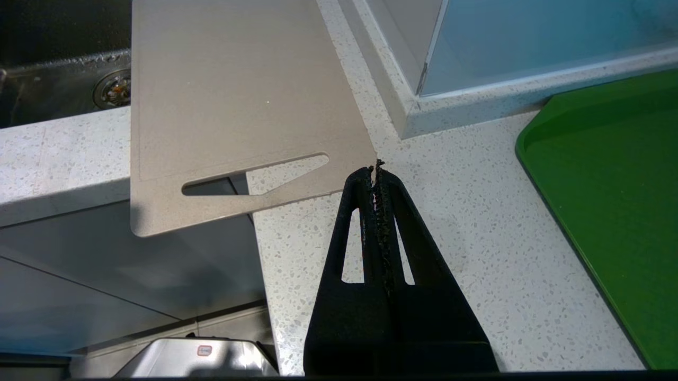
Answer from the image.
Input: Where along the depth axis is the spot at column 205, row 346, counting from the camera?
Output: Somewhere near 885 mm.
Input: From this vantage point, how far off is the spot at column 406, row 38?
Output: Somewhere near 323 mm.
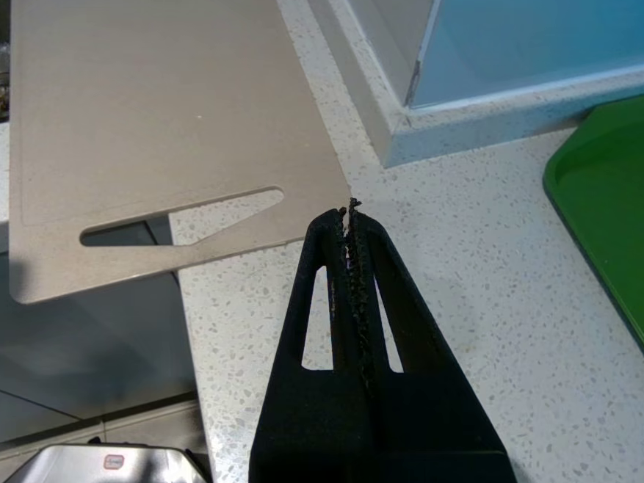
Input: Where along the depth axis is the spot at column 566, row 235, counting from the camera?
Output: Somewhere near 360 mm.
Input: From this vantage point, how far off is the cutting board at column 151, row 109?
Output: Somewhere near 394 mm.
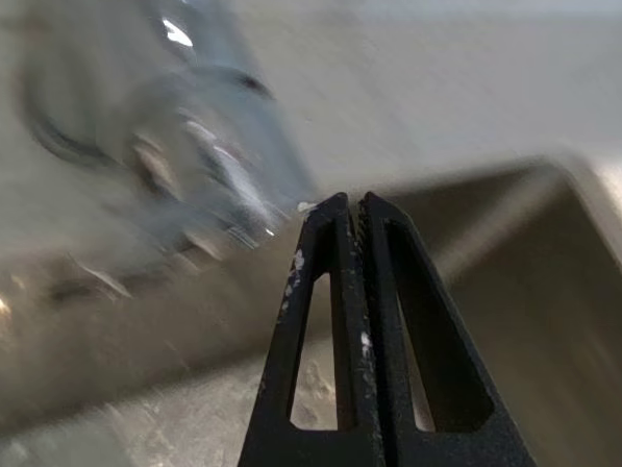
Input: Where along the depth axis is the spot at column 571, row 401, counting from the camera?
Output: Somewhere near 395 mm.
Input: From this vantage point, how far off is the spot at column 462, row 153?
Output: Somewhere near 331 mm.
